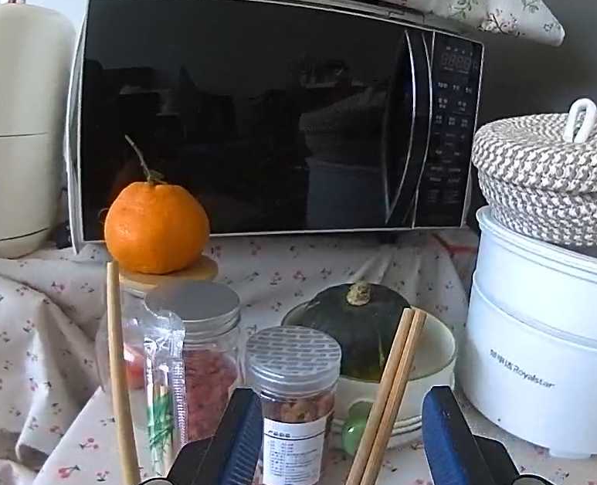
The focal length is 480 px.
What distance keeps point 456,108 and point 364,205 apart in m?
0.161

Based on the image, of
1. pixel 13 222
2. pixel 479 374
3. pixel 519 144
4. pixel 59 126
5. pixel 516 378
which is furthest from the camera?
pixel 59 126

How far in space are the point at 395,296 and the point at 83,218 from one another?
0.299m

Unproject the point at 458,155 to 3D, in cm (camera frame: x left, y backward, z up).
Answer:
(-19.1, -54.7, 10.7)

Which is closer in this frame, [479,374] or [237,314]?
[237,314]

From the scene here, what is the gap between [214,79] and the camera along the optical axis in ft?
1.436

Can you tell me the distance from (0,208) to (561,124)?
1.895 ft

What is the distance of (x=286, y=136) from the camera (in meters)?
0.482

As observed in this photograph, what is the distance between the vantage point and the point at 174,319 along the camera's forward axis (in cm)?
25.2

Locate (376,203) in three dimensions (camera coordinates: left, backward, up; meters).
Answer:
(-0.089, -0.542, 0.045)

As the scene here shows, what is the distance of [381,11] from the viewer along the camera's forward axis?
475mm

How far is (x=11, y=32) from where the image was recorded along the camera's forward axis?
16.06 inches

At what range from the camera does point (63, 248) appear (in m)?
0.513

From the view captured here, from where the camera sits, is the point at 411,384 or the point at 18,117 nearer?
the point at 411,384

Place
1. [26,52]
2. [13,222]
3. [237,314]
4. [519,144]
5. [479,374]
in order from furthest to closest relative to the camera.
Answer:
[13,222] → [26,52] → [479,374] → [519,144] → [237,314]

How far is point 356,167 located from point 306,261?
12.8cm

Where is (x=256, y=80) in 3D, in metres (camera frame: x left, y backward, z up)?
(0.043, -0.453, 0.160)

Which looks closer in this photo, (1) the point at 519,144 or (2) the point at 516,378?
(1) the point at 519,144

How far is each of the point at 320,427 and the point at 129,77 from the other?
34.3 cm

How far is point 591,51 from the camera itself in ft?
1.755

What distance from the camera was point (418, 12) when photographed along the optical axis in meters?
0.474

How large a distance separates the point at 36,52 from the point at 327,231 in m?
0.396

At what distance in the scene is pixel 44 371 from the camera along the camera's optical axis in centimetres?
43.5
